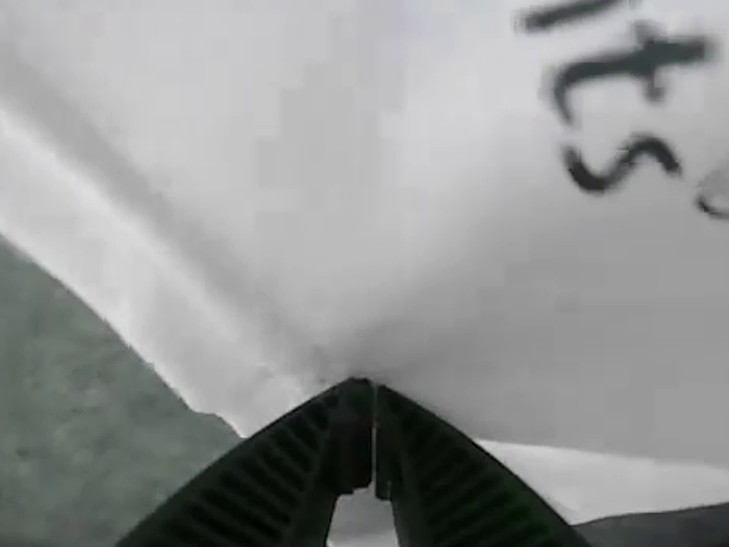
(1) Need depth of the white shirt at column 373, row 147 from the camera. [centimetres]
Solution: 10.9 centimeters.
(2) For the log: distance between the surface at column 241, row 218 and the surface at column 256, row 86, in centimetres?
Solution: 2.6 centimeters.
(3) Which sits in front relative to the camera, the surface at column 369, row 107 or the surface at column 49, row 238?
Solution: The surface at column 369, row 107.
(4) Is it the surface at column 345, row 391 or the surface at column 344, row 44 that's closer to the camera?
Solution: The surface at column 344, row 44.
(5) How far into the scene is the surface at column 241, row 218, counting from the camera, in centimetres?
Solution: 12.4 centimeters.
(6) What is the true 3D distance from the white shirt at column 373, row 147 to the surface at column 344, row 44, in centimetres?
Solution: 1.7 centimeters.
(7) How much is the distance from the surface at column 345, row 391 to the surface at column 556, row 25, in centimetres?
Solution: 7.3 centimeters.
